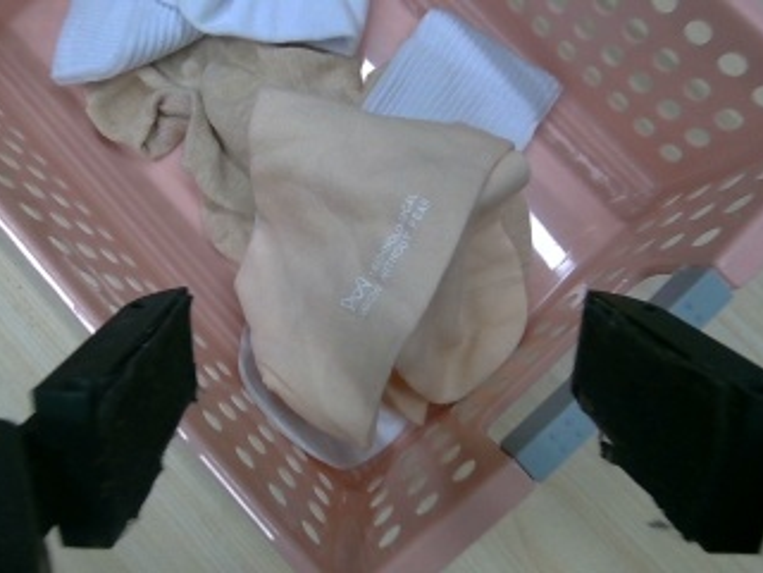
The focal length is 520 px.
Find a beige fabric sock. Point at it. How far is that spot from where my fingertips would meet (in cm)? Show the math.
Where the fingertips would meet: at (378, 316), depth ≈ 11.2 cm
Beige fabric sock: at (370, 185), depth ≈ 16.6 cm
Forward = object depth − fingertip depth = 16.6 − 11.2 = 5.4 cm
Right of the fingertips ≈ 0.2 cm
Down from the fingertips ≈ -3.9 cm
Straight-line distance = √(forward² + right² + down²) = √(5.4² + 0.2² + (-3.9)²) = 6.7 cm
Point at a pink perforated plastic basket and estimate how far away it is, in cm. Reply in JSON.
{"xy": [687, 161], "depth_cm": 20.5}
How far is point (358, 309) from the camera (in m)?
0.166
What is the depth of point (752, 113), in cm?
17.1
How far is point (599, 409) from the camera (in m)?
0.088
